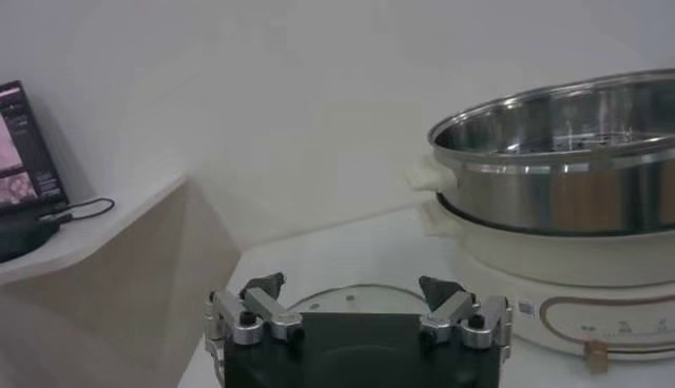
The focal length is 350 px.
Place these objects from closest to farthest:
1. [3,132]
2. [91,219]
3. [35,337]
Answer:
[91,219], [3,132], [35,337]

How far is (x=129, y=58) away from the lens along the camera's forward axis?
2.230 feet

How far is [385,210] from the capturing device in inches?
30.85

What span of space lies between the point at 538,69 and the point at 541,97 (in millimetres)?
228

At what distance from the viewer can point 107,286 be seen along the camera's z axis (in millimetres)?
847

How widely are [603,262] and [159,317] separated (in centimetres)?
93.5

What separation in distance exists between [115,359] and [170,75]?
0.761 metres

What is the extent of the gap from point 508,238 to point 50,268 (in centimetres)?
54.0

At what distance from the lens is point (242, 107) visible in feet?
2.333

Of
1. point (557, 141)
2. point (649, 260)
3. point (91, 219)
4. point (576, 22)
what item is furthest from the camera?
point (576, 22)

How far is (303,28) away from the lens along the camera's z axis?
66.4cm

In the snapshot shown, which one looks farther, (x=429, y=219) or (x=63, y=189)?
(x=63, y=189)

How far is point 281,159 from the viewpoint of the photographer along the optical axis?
74.6 cm

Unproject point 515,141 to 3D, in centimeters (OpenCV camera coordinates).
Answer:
(25.8, -7.8, 50.5)

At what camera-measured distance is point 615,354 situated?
0.328 metres

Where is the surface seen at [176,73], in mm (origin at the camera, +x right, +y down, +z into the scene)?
(-325, -244, 689)

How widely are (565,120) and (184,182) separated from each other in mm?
717

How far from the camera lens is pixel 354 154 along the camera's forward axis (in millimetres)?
744

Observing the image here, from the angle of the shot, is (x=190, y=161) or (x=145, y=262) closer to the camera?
(x=190, y=161)

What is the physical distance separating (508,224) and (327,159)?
473 millimetres

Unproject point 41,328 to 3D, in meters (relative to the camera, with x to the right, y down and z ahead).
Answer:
(-0.773, 0.345, 0.893)

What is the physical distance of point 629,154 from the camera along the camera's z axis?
0.830 feet
